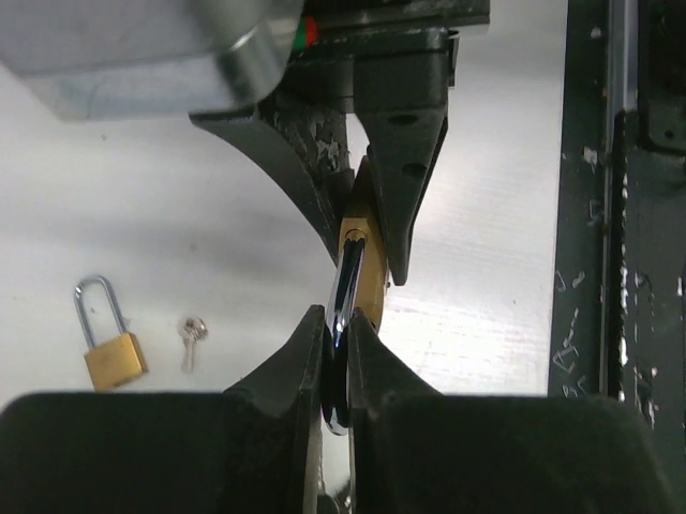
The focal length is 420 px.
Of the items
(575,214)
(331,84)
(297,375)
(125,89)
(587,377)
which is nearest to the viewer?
(125,89)

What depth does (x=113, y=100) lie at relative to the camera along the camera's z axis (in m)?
0.062

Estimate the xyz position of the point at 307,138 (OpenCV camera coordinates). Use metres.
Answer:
(-0.013, -0.041, 0.139)

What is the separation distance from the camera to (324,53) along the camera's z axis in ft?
0.317

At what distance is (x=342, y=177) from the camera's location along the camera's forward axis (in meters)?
0.179

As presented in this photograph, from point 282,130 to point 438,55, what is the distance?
4.8 centimetres

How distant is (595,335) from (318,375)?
25.9 centimetres

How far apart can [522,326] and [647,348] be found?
0.080m

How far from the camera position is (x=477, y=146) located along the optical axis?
0.294m

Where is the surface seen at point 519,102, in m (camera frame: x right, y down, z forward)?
(0.128, -0.118, 0.303)

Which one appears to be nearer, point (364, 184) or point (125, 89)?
point (125, 89)

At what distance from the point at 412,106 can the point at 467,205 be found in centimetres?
19.9

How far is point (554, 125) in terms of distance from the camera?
0.299 meters

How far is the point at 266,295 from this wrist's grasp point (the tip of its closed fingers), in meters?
0.126

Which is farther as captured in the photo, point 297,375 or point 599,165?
point 599,165

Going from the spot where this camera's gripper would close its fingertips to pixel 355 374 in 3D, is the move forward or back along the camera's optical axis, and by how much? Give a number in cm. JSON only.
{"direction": "back", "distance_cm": 6.3}

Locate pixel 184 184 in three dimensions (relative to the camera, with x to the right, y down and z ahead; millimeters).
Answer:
(-110, -53, 283)

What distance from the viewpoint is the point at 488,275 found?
0.272 meters

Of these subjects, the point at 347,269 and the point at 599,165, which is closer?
the point at 347,269

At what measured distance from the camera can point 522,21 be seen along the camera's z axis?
1.049ft

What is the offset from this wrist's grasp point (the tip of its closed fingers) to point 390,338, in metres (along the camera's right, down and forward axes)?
(0.032, 0.029, 0.112)

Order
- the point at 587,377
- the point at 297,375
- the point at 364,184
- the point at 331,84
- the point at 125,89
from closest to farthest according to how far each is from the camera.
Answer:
the point at 125,89 → the point at 297,375 → the point at 331,84 → the point at 364,184 → the point at 587,377

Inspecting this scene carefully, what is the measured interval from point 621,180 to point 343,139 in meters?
0.222

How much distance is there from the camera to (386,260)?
0.179 m

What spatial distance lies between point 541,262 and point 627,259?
0.058m

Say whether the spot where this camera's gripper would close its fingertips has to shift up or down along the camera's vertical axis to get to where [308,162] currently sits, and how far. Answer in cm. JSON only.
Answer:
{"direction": "up", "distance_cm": 5.2}

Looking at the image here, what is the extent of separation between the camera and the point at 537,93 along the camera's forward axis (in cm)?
30.5
